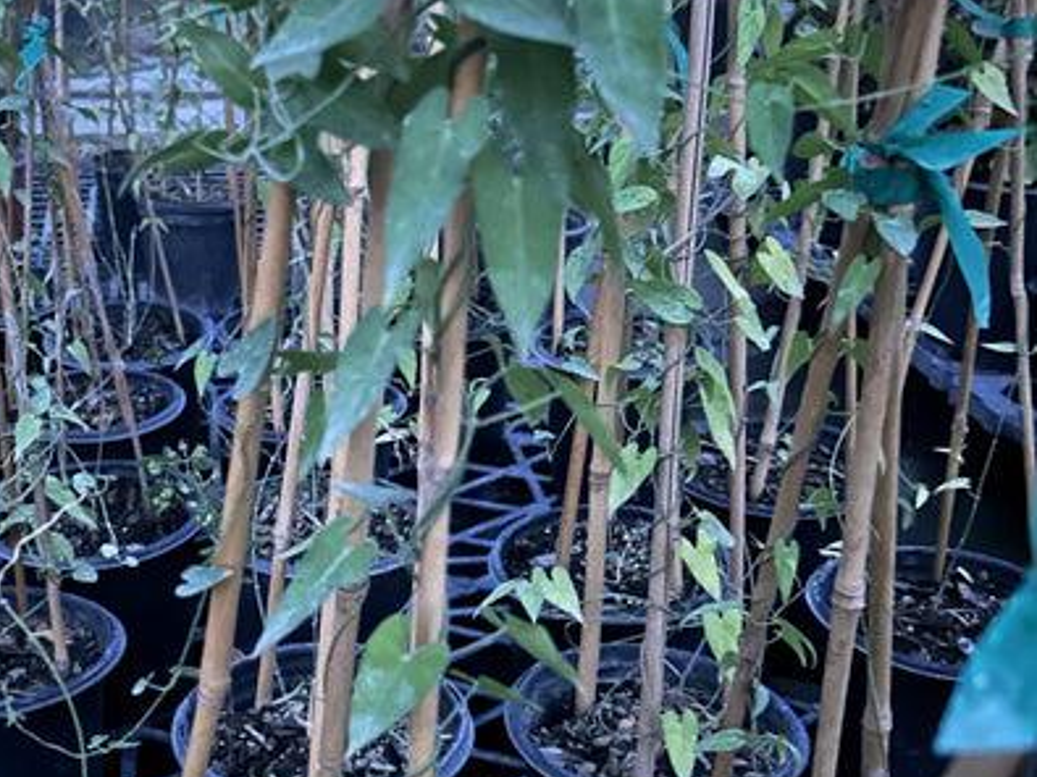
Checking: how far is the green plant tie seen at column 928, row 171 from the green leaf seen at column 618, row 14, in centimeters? 16.2 centimeters
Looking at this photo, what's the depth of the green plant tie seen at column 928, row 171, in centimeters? 54.9 centimeters
